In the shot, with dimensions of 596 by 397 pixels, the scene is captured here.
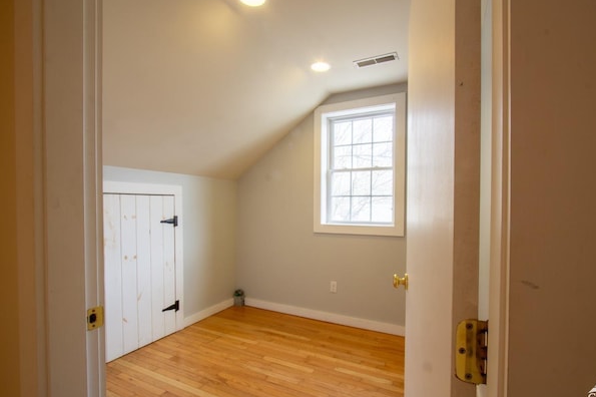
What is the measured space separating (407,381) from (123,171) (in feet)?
7.84

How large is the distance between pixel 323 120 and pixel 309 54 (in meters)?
0.92

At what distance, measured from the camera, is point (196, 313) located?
291 centimetres

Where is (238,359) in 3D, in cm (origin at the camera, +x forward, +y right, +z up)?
(217, -47, -127)

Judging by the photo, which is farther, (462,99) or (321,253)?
(321,253)

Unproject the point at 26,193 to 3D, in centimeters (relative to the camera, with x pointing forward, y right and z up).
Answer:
(68, -65, 1)

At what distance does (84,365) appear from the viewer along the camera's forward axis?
0.74m

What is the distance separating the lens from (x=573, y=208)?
11.2 inches

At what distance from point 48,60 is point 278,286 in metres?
2.86

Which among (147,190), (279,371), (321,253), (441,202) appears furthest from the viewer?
(321,253)

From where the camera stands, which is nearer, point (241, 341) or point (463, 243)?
point (463, 243)

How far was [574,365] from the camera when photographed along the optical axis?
0.93 ft

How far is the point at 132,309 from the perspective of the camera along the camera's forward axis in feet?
7.60

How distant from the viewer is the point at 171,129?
2.18m

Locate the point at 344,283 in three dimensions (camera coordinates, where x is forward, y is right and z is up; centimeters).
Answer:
(282, 48, -88)

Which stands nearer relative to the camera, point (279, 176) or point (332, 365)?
point (332, 365)

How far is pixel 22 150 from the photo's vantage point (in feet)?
2.23

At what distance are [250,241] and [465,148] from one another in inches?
123

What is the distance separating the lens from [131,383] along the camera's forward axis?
1.88 metres

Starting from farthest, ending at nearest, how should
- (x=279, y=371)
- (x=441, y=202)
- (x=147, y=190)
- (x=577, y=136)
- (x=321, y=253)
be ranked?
(x=321, y=253), (x=147, y=190), (x=279, y=371), (x=441, y=202), (x=577, y=136)

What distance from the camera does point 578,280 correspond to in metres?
0.28

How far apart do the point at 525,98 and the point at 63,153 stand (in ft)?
3.06

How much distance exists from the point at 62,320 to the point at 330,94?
2763 mm
